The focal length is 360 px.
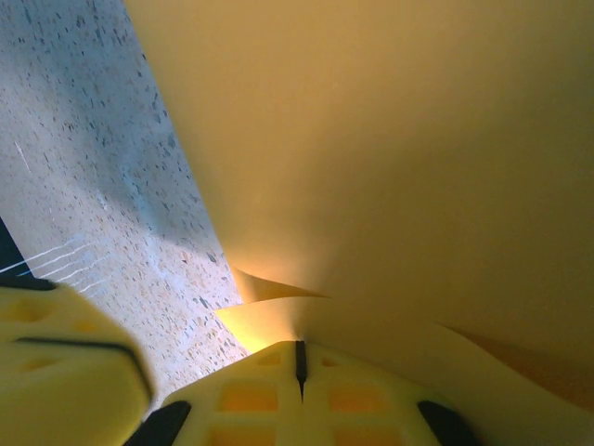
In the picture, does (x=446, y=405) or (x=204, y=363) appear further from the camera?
(x=204, y=363)

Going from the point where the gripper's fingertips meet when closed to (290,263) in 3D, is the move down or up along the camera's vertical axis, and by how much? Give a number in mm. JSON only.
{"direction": "up", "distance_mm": 26}

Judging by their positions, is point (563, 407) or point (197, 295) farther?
point (197, 295)

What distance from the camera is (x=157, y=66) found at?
0.085m

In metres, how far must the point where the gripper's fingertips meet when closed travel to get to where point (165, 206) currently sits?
0.064

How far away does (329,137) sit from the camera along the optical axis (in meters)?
0.060

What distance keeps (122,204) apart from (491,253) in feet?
0.441

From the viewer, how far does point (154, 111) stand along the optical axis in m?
0.095

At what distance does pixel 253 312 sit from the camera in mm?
103

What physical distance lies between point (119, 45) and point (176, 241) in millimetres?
59

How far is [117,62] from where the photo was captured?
0.320 ft

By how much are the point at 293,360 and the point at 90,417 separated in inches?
1.52

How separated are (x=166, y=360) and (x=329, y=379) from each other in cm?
16.0

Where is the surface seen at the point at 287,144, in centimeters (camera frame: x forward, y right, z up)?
(6.7, -0.2, 1.5)

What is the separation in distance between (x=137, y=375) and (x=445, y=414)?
55 mm

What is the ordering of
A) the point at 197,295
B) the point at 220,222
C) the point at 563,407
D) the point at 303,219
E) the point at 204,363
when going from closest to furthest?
the point at 563,407, the point at 303,219, the point at 220,222, the point at 197,295, the point at 204,363

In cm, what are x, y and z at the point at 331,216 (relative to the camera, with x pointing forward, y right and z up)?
(6.7, 0.6, 0.2)

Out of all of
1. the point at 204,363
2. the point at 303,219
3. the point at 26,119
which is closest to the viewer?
the point at 303,219

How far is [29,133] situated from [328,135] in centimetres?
20.6

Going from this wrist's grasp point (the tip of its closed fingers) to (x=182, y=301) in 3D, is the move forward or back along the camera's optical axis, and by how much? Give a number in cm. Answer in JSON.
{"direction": "forward", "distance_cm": 4.9}

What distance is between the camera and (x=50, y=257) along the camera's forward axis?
1.126 ft

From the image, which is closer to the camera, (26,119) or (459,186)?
(459,186)

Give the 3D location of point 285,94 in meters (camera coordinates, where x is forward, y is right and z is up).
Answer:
(0.062, -0.002, 0.023)

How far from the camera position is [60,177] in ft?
0.623

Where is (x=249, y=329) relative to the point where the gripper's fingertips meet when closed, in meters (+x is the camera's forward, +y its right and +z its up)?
(0.016, -0.016, 0.004)

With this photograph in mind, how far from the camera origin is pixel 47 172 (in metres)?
0.205

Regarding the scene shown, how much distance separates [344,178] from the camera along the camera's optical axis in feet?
0.201
